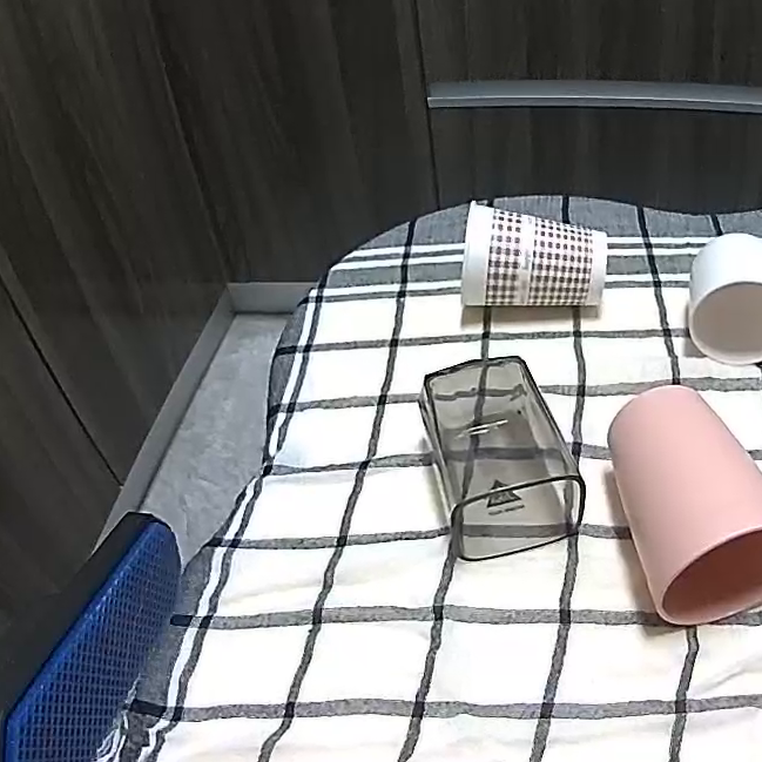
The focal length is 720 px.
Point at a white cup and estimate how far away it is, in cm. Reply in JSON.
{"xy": [742, 315], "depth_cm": 42.6}
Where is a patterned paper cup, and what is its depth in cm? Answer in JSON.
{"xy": [520, 262], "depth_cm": 46.6}
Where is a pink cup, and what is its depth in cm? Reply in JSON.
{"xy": [703, 511], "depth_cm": 29.4}
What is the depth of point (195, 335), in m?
1.106
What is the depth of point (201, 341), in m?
1.126
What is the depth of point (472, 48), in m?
0.906
